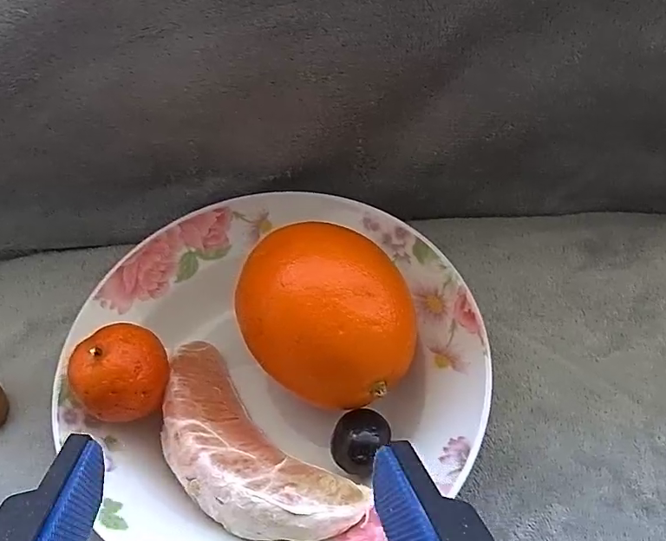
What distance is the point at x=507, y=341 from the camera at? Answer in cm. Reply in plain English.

The camera sees the point at x=507, y=341 at a depth of 23.4 cm.

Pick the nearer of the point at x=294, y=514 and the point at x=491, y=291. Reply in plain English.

Looking at the point at x=294, y=514 and the point at x=491, y=291, the camera sits closer to the point at x=294, y=514.

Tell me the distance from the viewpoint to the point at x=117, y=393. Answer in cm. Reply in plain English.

The camera depth at the point at x=117, y=393 is 18.4 cm.

